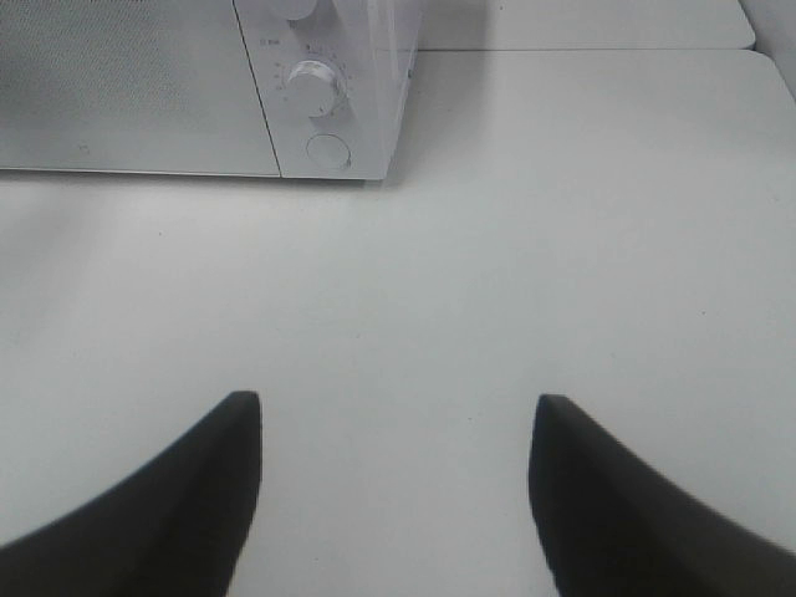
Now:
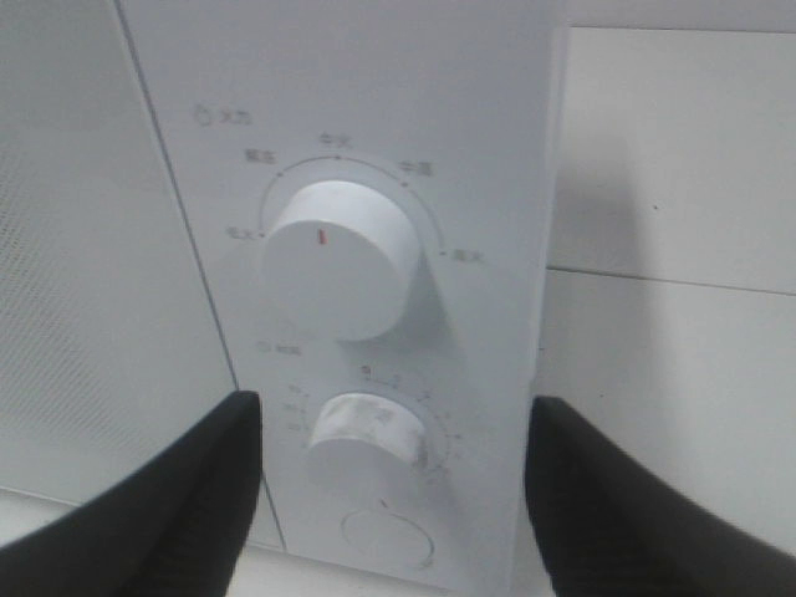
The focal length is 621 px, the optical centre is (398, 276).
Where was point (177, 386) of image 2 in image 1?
[224, 71]
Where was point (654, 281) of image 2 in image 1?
[491, 51]
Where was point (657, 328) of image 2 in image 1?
[486, 75]
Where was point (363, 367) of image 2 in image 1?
[305, 44]
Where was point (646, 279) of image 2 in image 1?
[486, 50]
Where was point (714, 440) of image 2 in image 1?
[505, 122]
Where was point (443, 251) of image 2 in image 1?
out of view
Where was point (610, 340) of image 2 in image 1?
[458, 83]
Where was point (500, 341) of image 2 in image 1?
[357, 20]
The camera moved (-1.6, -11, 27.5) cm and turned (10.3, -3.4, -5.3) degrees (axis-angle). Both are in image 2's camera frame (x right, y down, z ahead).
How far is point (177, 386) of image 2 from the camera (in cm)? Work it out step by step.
Same point in image 1: (224, 71)
Lens distortion: small
Without the rotation = (224, 71) rotated by (-10.3, 3.4, 5.3) degrees = (283, 178)
Parallax in y = 178 - 386 = -208 px
Pixels from centre = 178 - 276 = -98 px
Depth = (focal length * move down - pixels from centre * move ahead) / parallax = (621 * (-11) - (-98) * 27.5) / (-208) = (-6831 - (-2695)) / (-208) = -4136 / (-208) = 19.9 cm
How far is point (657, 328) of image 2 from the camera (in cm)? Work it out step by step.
Same point in image 1: (486, 75)
Lens distortion: small
Without the rotation = (486, 75) rotated by (-10.3, 3.4, 5.3) degrees = (532, 201)
Parallax in y = 201 - 328 = -127 px
Pixels from centre = 201 - 276 = -75 px
Depth = (focal length * move down - pixels from centre * move ahead) / parallax = (621 * (-11) - (-75) * 27.5) / (-127) = (-6831 - (-2062.5)) / (-127) = -4768.5 / (-127) = 37.5 cm
